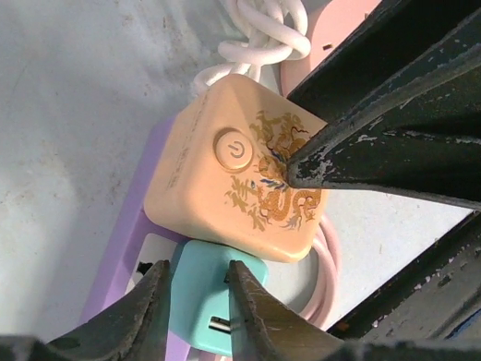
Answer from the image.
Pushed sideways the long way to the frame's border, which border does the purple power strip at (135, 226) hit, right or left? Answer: right
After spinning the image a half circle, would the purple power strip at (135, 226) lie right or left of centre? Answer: right
